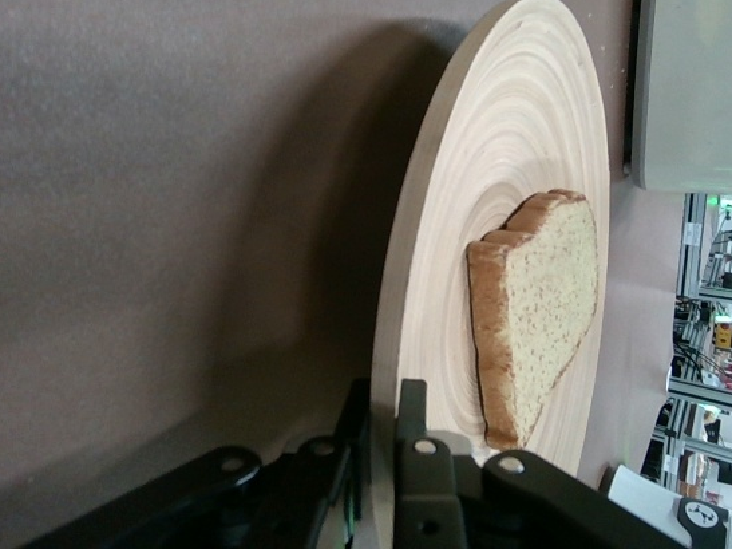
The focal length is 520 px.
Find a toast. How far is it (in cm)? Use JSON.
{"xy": [537, 308], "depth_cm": 26.9}
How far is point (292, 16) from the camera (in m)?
0.16
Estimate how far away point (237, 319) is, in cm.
15.7
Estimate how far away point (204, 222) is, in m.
0.14
